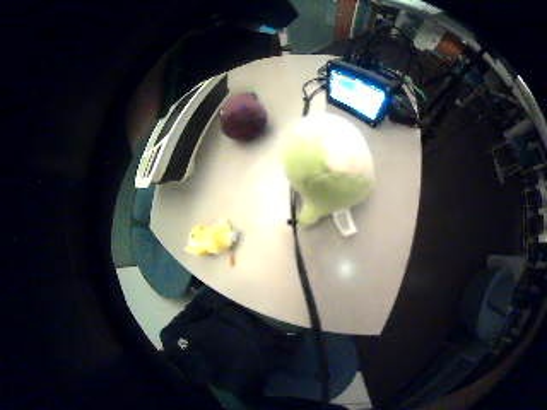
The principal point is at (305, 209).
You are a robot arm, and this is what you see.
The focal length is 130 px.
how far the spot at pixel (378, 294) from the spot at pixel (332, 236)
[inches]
Just about 5 inches.
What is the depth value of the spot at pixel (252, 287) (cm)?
Its depth is about 20 centimetres.
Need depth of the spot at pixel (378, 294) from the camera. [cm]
About 18 centimetres.
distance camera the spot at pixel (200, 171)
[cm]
Somewhere near 24 centimetres.
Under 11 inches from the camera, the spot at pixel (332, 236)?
Yes
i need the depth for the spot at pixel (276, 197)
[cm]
The camera is 22 centimetres from the spot at pixel (276, 197).
